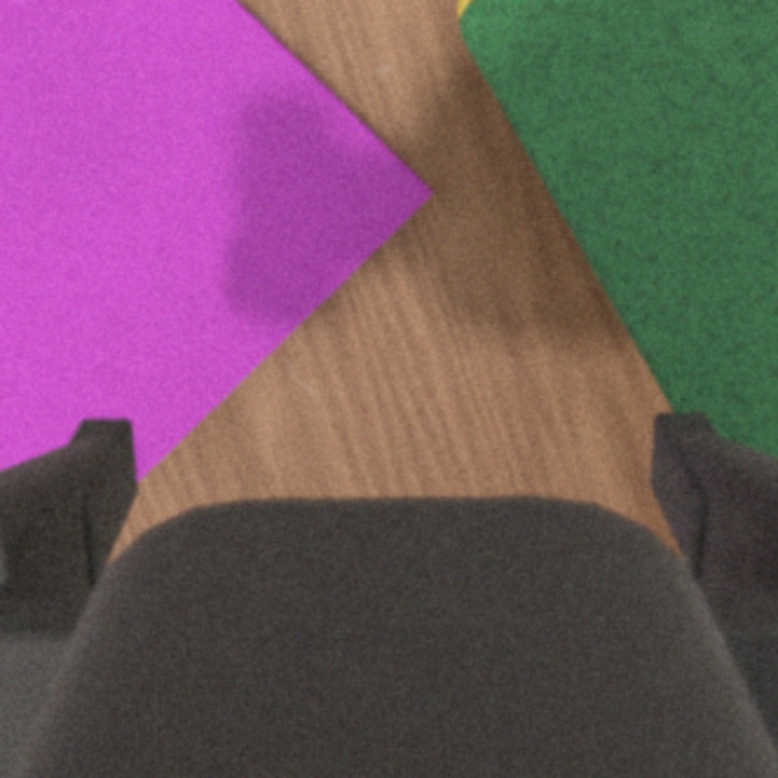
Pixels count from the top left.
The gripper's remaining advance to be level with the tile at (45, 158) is 0.047 m.
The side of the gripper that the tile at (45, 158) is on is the left.
